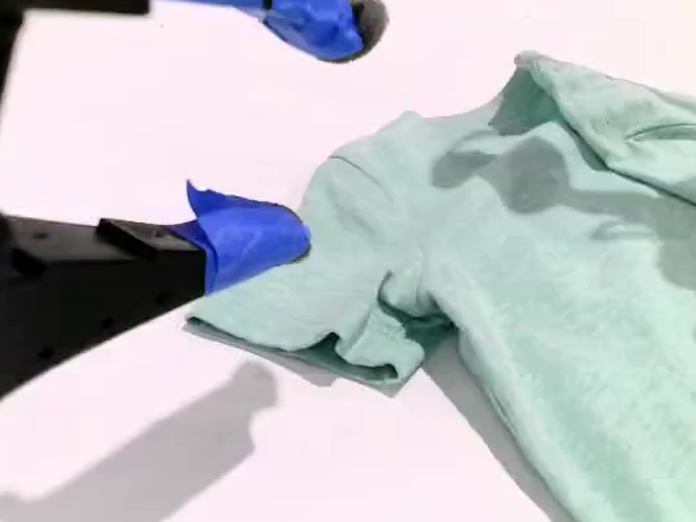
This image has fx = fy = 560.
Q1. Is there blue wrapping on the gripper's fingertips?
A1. Yes, on both.

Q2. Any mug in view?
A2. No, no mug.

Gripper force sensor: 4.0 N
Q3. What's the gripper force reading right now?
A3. The gripper force sensor reads 4.0 N.

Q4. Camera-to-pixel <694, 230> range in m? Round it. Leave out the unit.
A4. 0.18

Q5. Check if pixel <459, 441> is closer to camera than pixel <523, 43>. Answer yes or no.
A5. Yes.

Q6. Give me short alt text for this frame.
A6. Gripper over a mint green garment on a white surface

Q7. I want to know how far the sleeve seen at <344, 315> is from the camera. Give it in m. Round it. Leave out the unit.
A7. 0.15

